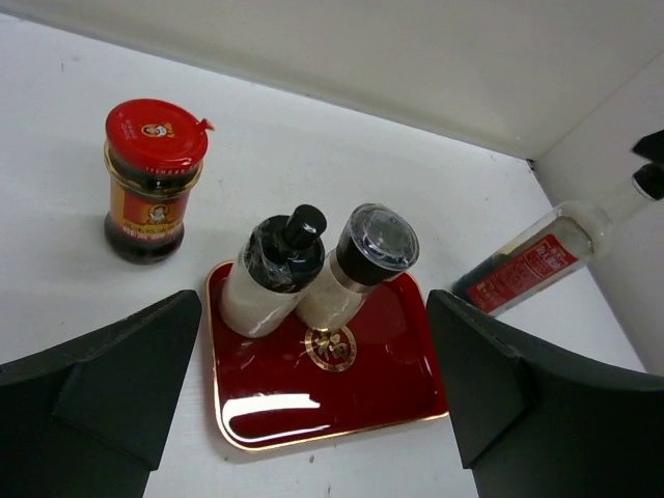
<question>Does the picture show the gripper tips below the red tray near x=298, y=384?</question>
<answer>No.</answer>
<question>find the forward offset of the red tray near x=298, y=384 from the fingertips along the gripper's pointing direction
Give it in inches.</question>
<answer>Approx. 2.3 in.</answer>
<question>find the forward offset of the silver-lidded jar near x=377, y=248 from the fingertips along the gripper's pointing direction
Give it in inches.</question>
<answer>Approx. 4.5 in.</answer>
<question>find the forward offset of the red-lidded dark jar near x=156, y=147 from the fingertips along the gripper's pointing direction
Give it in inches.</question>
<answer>Approx. 5.5 in.</answer>
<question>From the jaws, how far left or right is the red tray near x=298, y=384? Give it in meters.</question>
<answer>Close to 0.018 m left.</answer>
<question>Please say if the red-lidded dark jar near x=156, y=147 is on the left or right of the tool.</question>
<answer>The red-lidded dark jar near x=156, y=147? left.</answer>
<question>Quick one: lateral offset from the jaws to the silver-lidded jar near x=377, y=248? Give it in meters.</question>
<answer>0.044 m right or so.</answer>
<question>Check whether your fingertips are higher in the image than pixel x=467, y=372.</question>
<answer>Yes.</answer>
